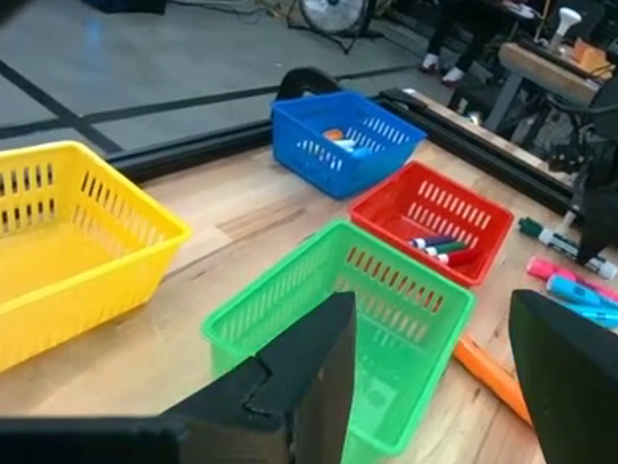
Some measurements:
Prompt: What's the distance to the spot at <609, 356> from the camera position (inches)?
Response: Approx. 2.7 inches

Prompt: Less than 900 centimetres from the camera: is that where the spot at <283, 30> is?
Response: Yes

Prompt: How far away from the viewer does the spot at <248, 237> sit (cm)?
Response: Approx. 42.2 centimetres

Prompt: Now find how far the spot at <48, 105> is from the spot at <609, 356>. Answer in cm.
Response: Approx. 248.3 centimetres

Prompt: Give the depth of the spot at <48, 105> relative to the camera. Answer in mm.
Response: Approx. 2244 millimetres

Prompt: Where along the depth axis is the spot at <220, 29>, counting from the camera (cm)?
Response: Approx. 374.8 centimetres

